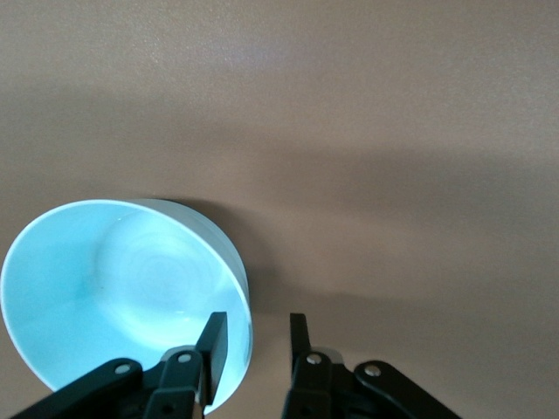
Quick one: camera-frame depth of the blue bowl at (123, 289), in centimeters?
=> 19 cm
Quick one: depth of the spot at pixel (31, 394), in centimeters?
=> 23 cm
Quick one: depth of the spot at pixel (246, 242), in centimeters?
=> 18 cm
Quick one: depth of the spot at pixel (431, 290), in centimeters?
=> 18 cm
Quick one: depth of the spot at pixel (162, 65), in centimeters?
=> 16 cm
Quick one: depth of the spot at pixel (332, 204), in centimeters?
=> 17 cm
